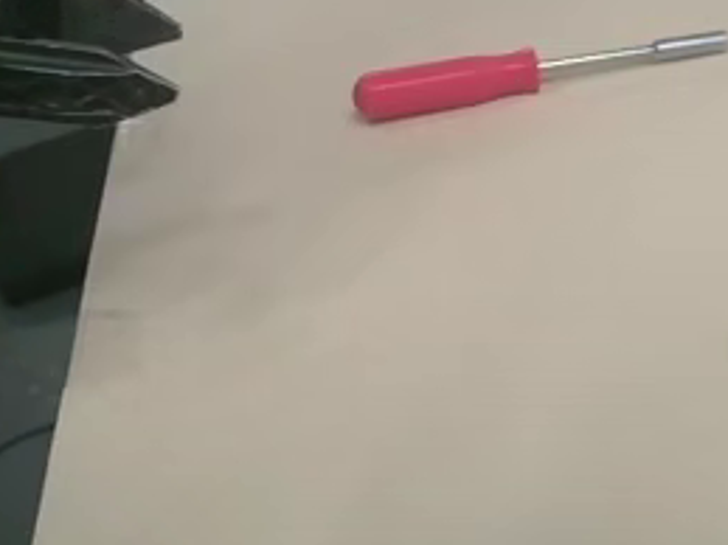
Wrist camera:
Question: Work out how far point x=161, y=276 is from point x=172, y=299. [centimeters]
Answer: About 1.6 centimeters

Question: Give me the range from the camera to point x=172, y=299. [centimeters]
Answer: About 43.6 centimeters

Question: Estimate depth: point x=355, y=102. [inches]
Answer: About 20.2 inches

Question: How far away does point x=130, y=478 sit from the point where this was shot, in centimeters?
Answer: About 36.3 centimeters

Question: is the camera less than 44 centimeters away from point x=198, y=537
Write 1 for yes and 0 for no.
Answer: 1

